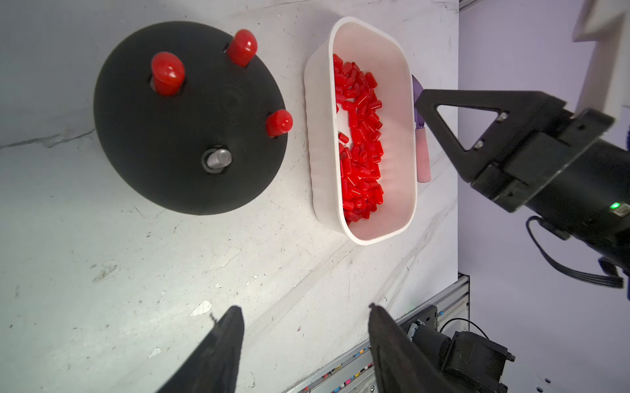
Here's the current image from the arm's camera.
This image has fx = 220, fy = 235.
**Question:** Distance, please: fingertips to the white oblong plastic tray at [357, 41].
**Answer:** 30.8 centimetres

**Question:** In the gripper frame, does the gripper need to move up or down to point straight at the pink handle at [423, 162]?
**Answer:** down

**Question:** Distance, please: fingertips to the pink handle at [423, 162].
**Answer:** 42.0 centimetres

